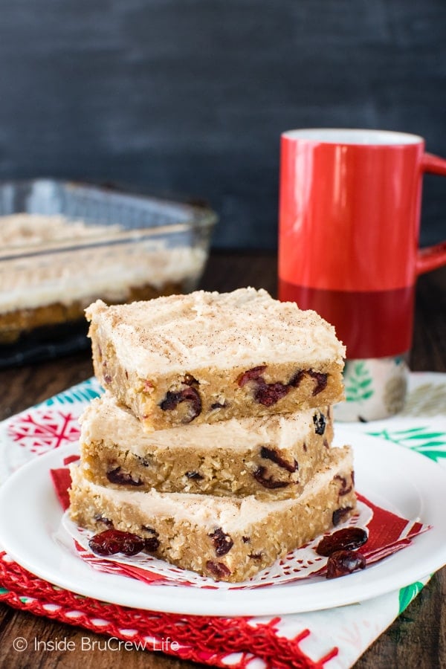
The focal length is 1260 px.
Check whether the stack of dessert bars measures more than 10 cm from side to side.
no
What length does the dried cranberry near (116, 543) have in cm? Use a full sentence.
The estimated length of the dried cranberry near (116, 543) is 1.6 cm.
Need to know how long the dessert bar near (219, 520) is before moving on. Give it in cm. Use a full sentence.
From one end to the other, the dessert bar near (219, 520) is roughly 8.1 cm.
